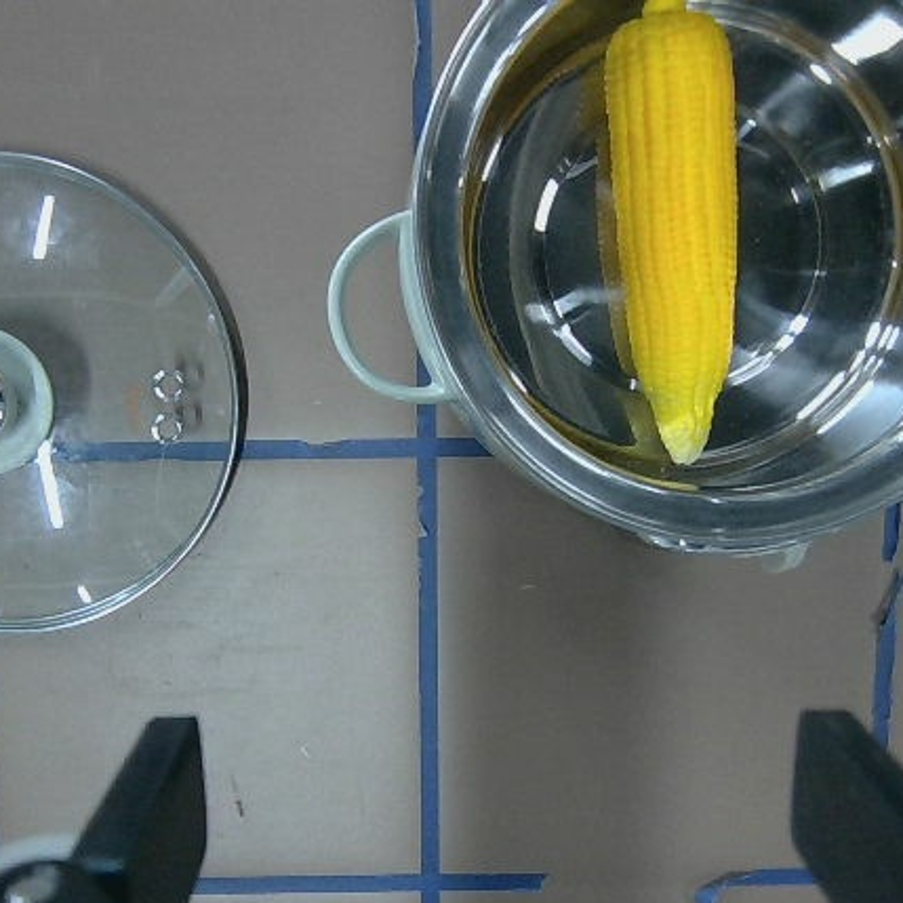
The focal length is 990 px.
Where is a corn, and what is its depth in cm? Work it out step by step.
Position in the image: (668, 62)
Edges: (617, 234), (735, 230)
Apparent size = √((735 - 617)² + (234 - 230)²) = 118 px
Physical size ≈ 4.8 cm
Depth = focal length × physical size / apparent size = 990 × 4.8 / 118 = 40.3 cm
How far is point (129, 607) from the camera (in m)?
0.513
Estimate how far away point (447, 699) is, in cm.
51.9
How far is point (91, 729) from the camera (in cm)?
52.2
